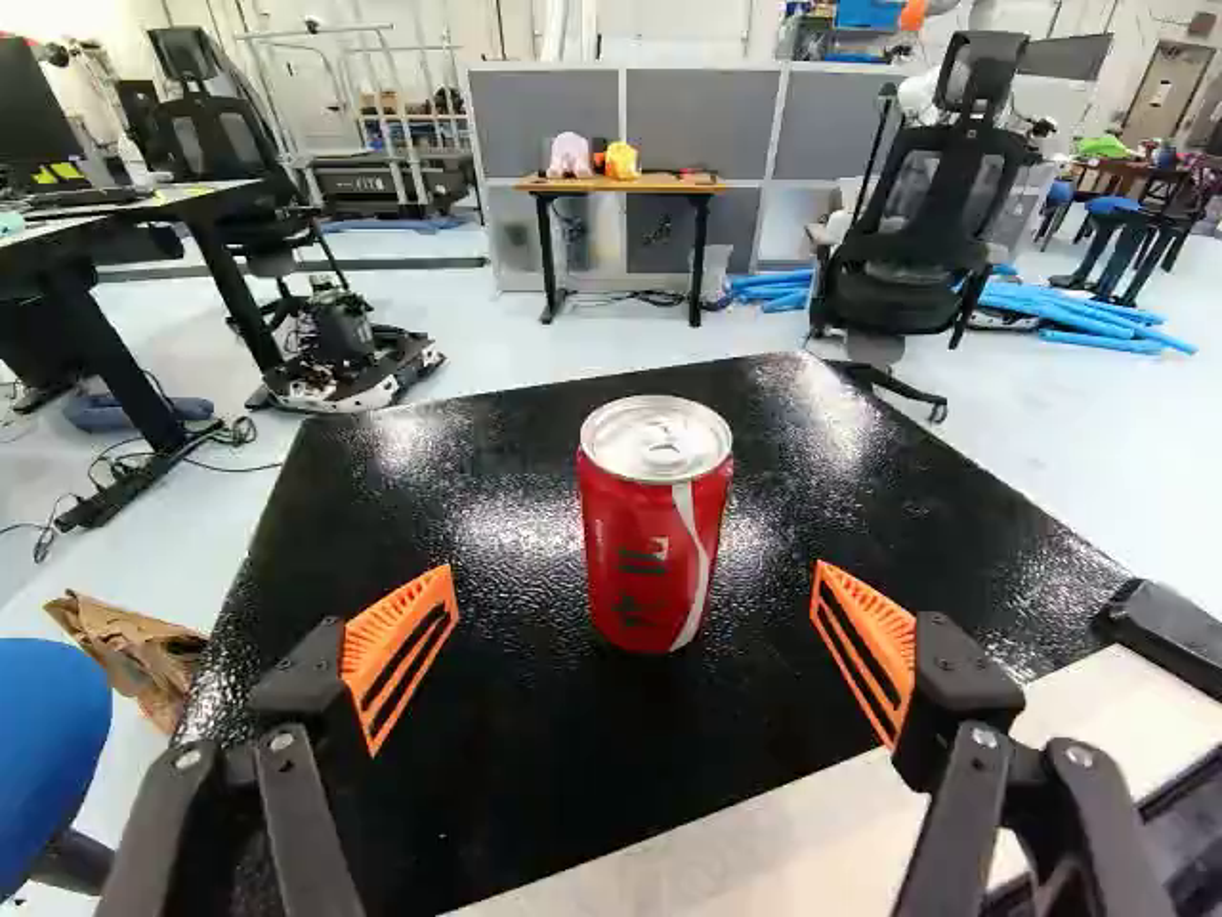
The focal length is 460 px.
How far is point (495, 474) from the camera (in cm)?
31.7
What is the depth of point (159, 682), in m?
0.82
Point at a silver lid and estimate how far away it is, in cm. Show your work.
Pixel: (642, 438)
Endpoints: (581, 439), (730, 439)
Size in the image = 730 - 581 = 149 px
True size: about 5.3 cm
Depth = focal length * true size / size in the image = 460 * 5.3 / 149 = 16.4 cm
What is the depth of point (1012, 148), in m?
1.23
